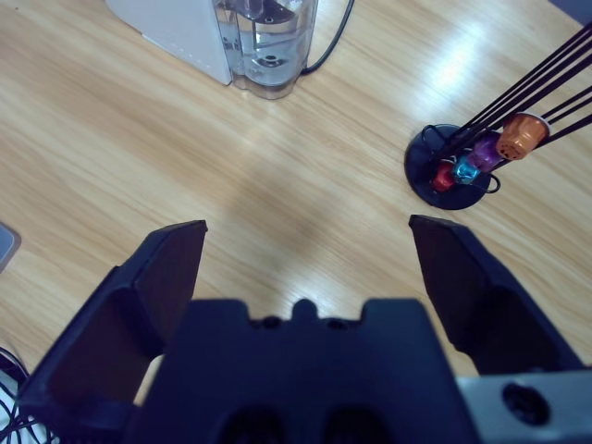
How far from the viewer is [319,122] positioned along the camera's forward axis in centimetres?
34.2

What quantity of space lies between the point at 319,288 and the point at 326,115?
0.213m

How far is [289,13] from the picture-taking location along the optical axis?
231 mm

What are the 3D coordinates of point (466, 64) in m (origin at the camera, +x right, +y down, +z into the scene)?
(0.226, -0.237, 0.376)

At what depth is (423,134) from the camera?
33.4cm

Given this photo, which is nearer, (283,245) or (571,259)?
(283,245)

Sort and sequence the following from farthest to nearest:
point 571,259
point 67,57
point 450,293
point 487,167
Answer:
point 571,259
point 67,57
point 487,167
point 450,293

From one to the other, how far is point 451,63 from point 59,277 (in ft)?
1.797

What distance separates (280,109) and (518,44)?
0.370 metres

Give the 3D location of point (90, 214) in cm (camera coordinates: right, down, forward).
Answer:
(-23.3, -2.3, 29.9)

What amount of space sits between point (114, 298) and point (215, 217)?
25.2cm

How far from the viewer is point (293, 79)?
0.325 metres

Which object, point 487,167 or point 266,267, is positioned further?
point 266,267

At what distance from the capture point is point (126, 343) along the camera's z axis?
73 millimetres

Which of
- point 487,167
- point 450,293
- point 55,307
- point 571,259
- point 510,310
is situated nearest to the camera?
point 510,310

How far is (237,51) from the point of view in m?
0.278

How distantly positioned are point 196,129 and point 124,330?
303 millimetres

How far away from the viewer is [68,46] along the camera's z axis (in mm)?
321

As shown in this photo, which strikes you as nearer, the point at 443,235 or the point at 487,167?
the point at 443,235

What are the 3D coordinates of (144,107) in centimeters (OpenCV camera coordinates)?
(-18.6, -14.9, 32.0)

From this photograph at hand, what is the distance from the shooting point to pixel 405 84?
14.24 inches

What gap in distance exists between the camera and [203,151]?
12.63 inches
